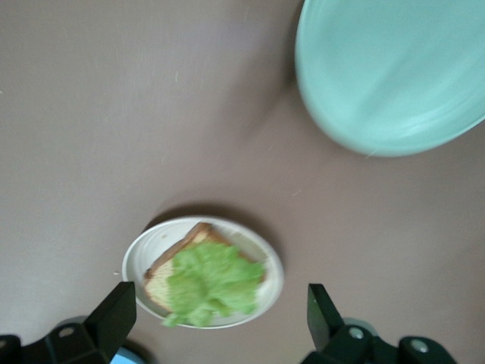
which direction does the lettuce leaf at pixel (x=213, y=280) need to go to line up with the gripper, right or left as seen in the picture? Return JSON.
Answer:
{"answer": "right"}
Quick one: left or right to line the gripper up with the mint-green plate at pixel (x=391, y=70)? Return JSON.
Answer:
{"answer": "right"}
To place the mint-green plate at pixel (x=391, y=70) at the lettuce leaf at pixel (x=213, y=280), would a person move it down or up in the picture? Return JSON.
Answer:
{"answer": "down"}
